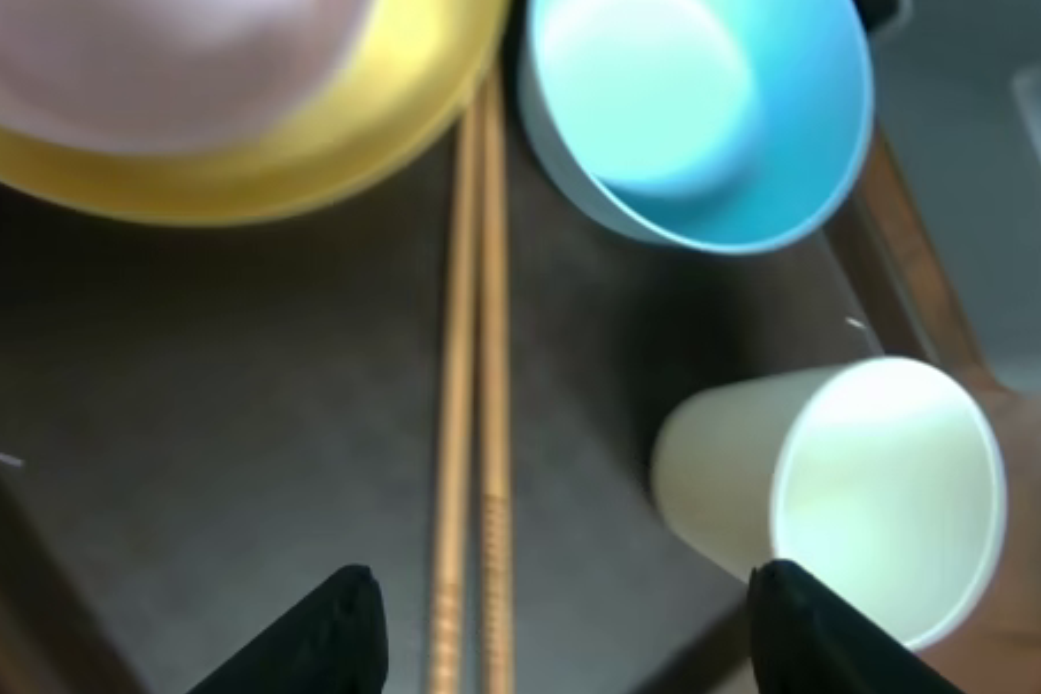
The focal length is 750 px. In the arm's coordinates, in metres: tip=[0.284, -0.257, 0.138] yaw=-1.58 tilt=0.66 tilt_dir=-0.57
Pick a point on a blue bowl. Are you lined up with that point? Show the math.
Blue bowl: at (695, 74)
Where the gripper would land if lowered straight down: (376, 487)
Offset right in the picture ≈ 0.108 m
Offset up in the picture ≈ 0.144 m
Picture right, in the arm's axes = (cos(yaw), sin(yaw)) = (cos(-1.58), sin(-1.58)) = (-0.009, -1.000)
Picture up, in the arm's axes = (-sin(yaw), cos(yaw)) = (1.000, -0.009)
Move = offset right * picture right + offset up * picture up = 0.108 * (-0.009, -1.000) + 0.144 * (1.000, -0.009) = (0.143, -0.109) m
New position = tip + move = (0.284, -0.257) + (0.143, -0.109) = (0.427, -0.366) m
Distance to move = sqrt(0.143^2 + (-0.109)^2) = 0.180 m
Lined up (within 0.02 m)? 0.180 >= 0.02, so no
